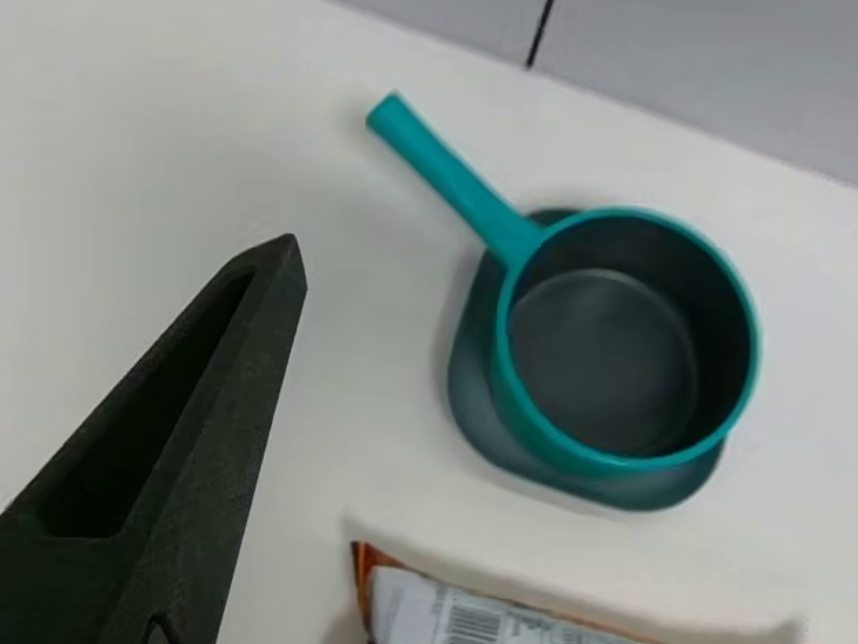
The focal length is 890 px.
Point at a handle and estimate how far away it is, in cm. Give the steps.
Location: (507, 231)
Opposite edges: (374, 107), (530, 254)
Apparent size = √((530 - 374)² + (254 - 107)²) = 214 px
Physical size ≈ 8.7 cm
Distance = focal length × physical size / apparent size = 890 × 8.7 / 214 = 36.2 cm
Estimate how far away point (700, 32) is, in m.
0.41
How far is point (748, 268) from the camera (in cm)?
46.8
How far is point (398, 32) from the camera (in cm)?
46.9
